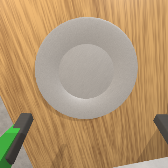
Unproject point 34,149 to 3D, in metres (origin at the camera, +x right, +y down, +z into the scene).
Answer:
(-0.121, 0.159, 0.279)

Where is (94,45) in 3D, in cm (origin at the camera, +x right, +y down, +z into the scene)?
(1.9, -7.2, 21.3)

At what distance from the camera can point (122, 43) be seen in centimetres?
20.7

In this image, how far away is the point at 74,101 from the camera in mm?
240

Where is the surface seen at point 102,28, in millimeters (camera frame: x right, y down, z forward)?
(30, -94, 197)

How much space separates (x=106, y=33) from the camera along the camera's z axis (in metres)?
0.201

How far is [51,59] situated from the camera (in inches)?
8.26

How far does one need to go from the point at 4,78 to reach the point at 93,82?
17.6 cm

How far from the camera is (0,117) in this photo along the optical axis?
104.9cm

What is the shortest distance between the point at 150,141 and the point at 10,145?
1.065 feet

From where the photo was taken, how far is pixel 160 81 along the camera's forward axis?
247mm

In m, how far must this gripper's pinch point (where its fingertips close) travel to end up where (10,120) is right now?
1.240

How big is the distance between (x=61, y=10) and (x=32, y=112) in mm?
208

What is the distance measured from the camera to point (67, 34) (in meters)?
0.198

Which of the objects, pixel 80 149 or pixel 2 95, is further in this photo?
pixel 80 149

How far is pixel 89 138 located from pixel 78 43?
0.217 meters

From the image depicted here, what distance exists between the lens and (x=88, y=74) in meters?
0.228

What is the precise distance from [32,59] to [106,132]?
0.230m

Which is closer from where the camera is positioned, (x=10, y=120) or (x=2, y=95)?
(x=2, y=95)

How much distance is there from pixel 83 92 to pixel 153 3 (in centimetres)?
20.0

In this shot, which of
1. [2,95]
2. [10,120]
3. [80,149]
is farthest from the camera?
[10,120]

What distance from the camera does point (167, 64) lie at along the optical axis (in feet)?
0.778

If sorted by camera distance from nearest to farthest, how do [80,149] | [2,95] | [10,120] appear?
[2,95] → [80,149] → [10,120]

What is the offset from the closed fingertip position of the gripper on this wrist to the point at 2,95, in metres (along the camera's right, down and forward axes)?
(-0.174, -0.002, 0.144)
